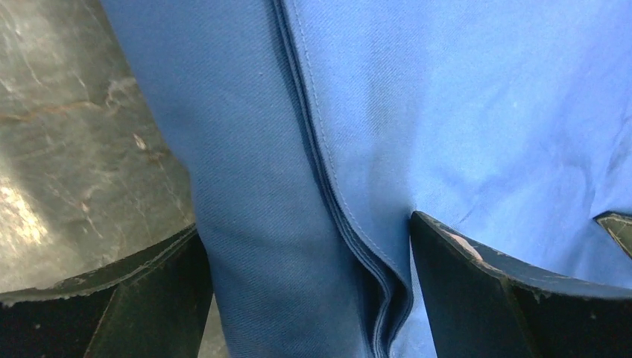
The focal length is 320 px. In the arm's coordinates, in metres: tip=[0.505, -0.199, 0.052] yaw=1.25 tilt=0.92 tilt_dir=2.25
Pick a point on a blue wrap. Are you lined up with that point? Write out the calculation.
Blue wrap: pixel (352, 113)
Spot straight below the gripper: (316, 220)
Gap right in the image ~ -0.009 m (as if seen from straight overhead; perspective puts the point's pixel right of the landing spot)
Gap up in the image ~ 0.046 m
Image right, in the arm's axes = (cos(yaw), sin(yaw)) = (cos(1.25), sin(1.25)) = (0.315, 0.949)
Image up, in the arm's axes = (-sin(yaw), cos(yaw)) = (-0.949, 0.315)
Move = gap right * image right + gap up * image up = -0.009 * (0.315, 0.949) + 0.046 * (-0.949, 0.315) = (-0.046, 0.006) m
Target = tip + move = (0.505, -0.199) + (-0.046, 0.006) = (0.459, -0.193) m
Length of the move = sqrt((-0.046)**2 + 0.006**2) = 0.046 m
Lined up (within 0.02 m)? 0.046 >= 0.02, so no
